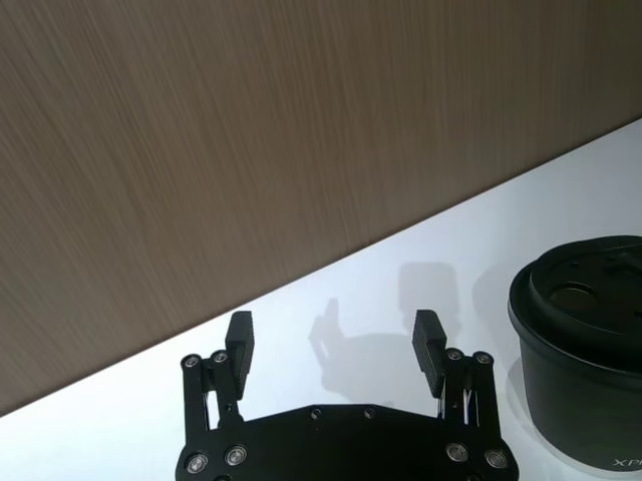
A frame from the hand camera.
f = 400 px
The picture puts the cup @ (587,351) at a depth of 163 millimetres.
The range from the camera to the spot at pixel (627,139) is 550 millimetres.
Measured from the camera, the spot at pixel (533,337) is 176 millimetres away.
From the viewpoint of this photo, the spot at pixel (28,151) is 281 millimetres away.
